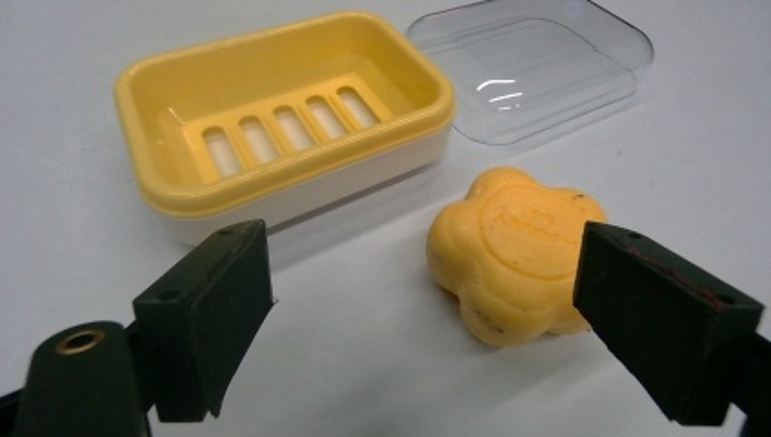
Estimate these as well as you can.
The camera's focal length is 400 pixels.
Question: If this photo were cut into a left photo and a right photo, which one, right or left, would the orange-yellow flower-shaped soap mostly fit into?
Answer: right

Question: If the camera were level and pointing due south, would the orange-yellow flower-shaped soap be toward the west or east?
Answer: west

